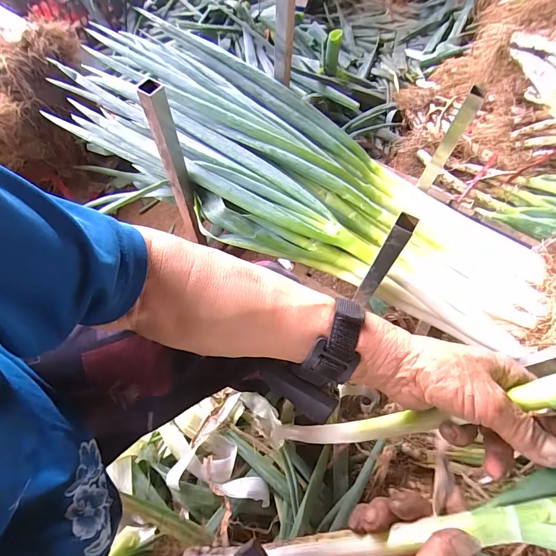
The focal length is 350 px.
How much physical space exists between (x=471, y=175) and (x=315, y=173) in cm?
45.8

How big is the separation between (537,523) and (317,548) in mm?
159

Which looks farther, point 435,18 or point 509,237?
point 435,18

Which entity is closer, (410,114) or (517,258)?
(517,258)

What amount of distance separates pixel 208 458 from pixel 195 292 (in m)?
0.421

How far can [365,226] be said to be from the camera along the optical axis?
60.1 centimetres

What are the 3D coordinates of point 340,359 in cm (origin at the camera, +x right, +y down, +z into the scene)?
(4.6, 6.0, 25.9)

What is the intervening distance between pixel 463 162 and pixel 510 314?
41.5cm

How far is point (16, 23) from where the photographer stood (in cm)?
75.3

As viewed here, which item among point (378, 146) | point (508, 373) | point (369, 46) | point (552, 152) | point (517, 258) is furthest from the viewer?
point (369, 46)

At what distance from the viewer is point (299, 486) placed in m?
0.579

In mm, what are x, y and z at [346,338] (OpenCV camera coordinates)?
(50, 44, 258)

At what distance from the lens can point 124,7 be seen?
3.385ft

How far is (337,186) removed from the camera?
0.595m

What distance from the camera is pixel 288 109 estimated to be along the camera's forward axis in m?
0.678

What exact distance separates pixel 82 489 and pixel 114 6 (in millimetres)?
1254

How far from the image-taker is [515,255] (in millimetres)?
648

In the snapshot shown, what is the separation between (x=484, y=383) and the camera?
0.239m

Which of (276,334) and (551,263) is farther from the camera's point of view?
(551,263)

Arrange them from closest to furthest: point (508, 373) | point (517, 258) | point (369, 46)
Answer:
point (508, 373) → point (517, 258) → point (369, 46)

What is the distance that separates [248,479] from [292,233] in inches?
15.80

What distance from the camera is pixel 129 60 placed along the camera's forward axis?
638mm

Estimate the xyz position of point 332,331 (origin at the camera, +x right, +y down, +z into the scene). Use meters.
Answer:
(0.040, 0.039, 0.260)
